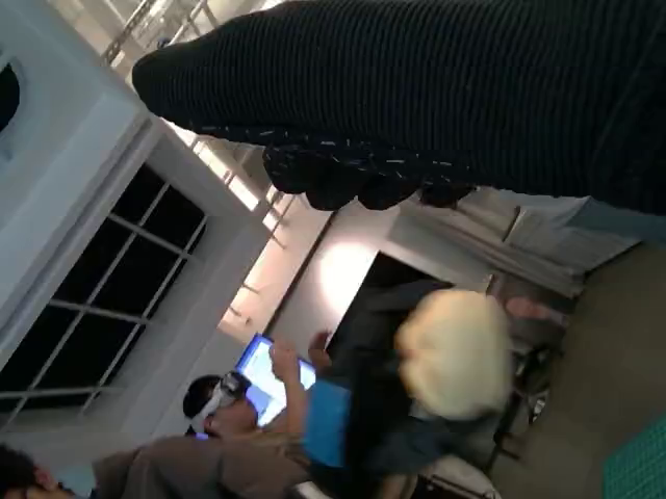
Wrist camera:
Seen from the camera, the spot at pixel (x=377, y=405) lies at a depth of 0.200 m.
